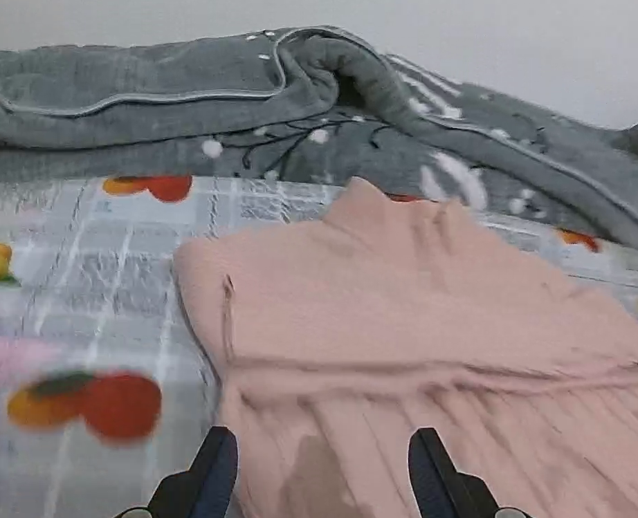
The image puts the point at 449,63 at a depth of 76cm.
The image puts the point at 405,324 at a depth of 26cm.
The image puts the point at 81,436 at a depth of 16cm.
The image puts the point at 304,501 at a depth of 15cm.
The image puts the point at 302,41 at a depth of 44cm.
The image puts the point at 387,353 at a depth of 23cm.
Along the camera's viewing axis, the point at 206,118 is 42cm out.
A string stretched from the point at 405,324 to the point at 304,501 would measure 14cm.
